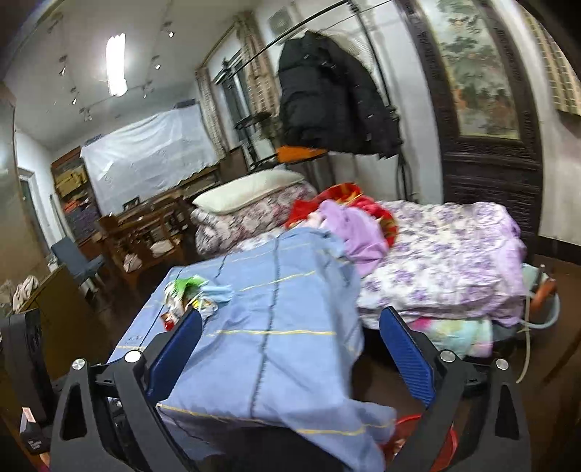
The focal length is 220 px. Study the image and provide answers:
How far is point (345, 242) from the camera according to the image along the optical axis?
0.696 metres

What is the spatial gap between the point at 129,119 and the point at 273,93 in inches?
91.54

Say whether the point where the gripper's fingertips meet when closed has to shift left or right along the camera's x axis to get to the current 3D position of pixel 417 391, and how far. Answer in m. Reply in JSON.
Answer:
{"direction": "right", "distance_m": 0.048}

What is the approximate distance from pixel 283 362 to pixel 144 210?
174.6 cm

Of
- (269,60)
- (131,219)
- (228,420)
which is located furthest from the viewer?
(269,60)

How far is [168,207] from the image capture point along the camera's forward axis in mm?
1154

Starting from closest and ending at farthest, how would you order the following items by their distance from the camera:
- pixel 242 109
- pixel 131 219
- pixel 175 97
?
pixel 131 219 → pixel 242 109 → pixel 175 97

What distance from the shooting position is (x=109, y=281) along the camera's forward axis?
7.133ft

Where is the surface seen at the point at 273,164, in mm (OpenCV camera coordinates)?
(-155, -719, 1845)

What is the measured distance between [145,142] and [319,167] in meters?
2.602

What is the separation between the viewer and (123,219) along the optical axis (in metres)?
1.345

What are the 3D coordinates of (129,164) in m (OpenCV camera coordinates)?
(-2.305, -1.182, 2.395)

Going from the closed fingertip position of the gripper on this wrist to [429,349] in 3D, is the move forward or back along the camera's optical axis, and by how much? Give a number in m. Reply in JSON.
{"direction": "back", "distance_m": 0.060}

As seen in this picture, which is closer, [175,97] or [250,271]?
[250,271]

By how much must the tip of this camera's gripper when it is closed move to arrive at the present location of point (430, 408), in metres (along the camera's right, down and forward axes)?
(0.040, 0.011, -0.086)

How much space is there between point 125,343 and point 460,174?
1.440m

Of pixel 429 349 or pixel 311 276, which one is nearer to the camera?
pixel 429 349

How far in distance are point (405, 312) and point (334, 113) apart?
860 millimetres

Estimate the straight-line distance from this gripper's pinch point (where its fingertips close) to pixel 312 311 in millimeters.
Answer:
235

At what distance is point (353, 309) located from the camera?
572mm

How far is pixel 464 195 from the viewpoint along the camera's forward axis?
863 mm

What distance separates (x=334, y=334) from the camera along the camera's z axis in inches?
11.89

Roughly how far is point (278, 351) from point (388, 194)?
55.35 inches

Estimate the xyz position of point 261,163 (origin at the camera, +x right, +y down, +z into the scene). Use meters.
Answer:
(-0.264, -0.742, 1.869)

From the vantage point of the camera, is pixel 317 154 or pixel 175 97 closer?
pixel 317 154

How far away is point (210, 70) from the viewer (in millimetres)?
2266

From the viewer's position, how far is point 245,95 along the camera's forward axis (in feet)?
6.620
